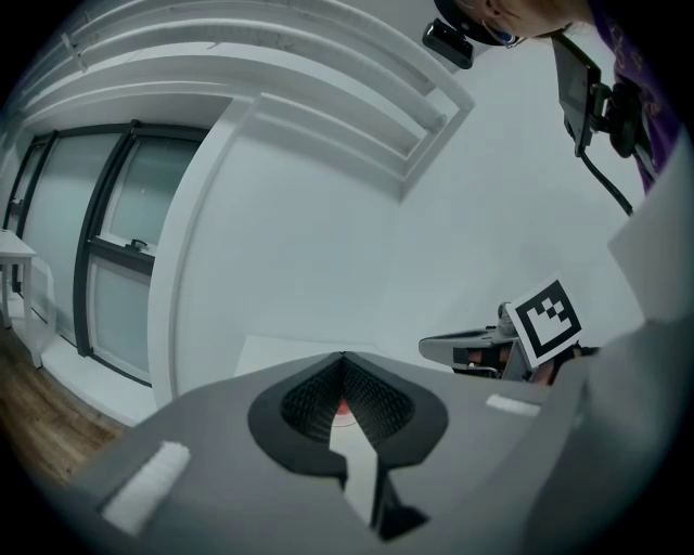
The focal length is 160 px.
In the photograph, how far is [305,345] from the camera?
655mm

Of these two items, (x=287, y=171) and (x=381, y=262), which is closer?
(x=287, y=171)

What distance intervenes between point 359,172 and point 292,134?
15.52 inches

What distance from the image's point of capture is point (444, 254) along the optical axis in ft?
1.948

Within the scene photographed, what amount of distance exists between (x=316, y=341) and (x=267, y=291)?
12.55 inches

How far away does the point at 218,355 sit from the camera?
1.814 ft

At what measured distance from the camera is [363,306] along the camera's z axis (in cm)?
82.0

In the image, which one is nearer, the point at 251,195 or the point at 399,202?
the point at 251,195

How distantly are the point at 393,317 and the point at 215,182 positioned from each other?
1.009 meters

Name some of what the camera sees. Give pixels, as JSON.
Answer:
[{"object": "apple", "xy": [342, 407]}]

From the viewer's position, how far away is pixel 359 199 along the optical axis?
0.788 meters

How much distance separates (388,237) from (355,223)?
0.214 metres

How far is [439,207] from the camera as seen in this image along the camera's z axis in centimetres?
65.1

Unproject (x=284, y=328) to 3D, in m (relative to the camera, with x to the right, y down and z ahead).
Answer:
(-0.265, 0.232, 0.668)

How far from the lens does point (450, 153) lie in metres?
0.620

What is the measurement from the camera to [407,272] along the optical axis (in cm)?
75.6

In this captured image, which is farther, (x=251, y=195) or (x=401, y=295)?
(x=401, y=295)

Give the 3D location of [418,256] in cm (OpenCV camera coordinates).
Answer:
(33.5, -9.0, 71.6)
